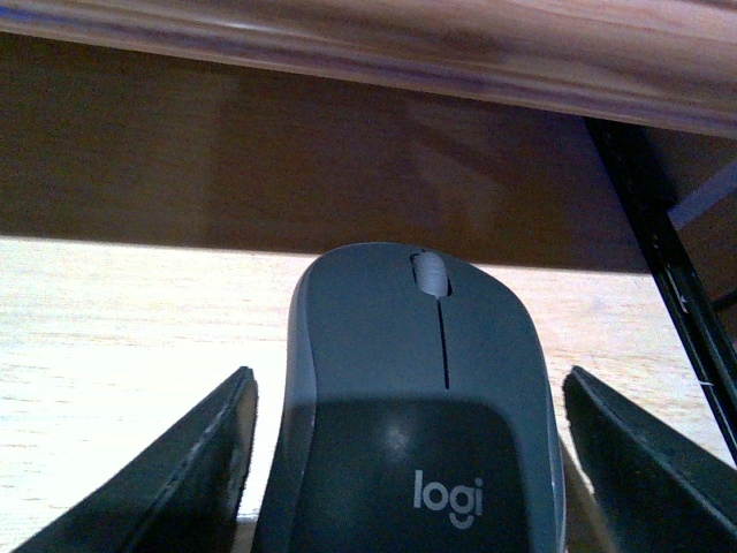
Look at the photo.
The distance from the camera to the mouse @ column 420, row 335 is 89 mm.
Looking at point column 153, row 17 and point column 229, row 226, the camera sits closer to point column 153, row 17.
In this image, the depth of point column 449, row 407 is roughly 79 mm.
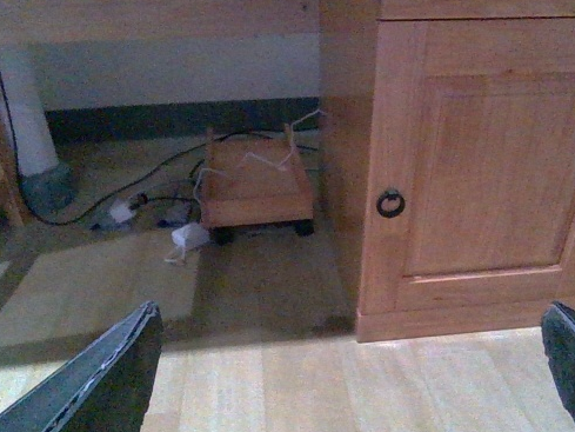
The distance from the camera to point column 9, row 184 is 1235 mm.
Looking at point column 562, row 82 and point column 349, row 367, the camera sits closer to point column 562, row 82.
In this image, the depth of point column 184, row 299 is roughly 954 mm.
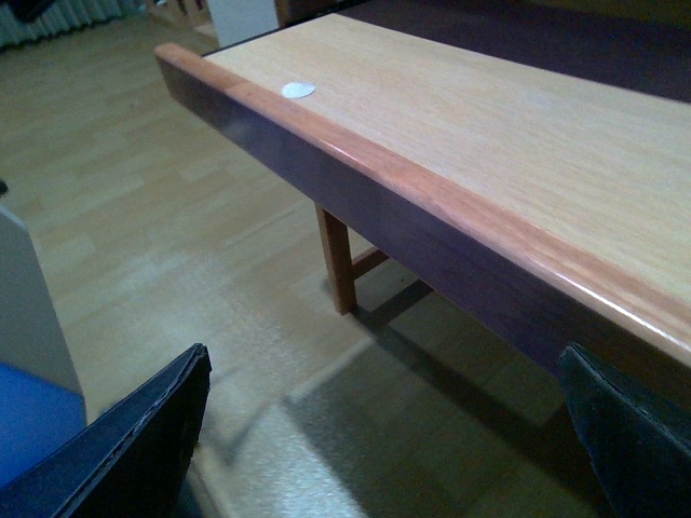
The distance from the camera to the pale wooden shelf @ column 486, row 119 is 269 mm.
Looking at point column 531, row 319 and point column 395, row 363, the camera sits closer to point column 531, row 319.
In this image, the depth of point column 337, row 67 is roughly 355 mm.
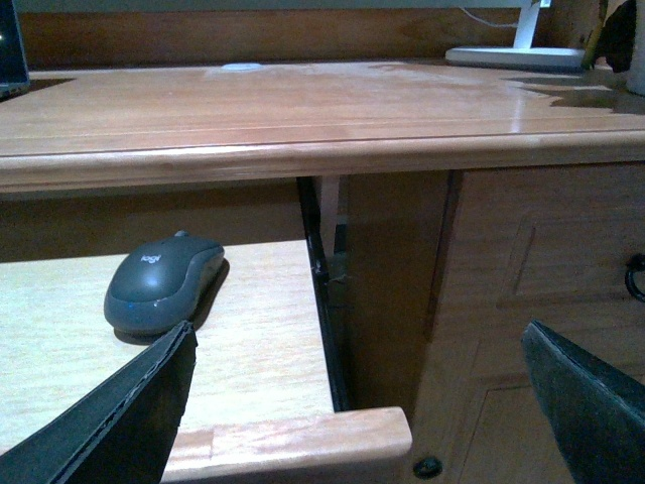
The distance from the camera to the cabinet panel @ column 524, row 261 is 378 mm.
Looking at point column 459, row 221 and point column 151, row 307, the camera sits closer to point column 151, row 307.
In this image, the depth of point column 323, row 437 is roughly 157 mm.
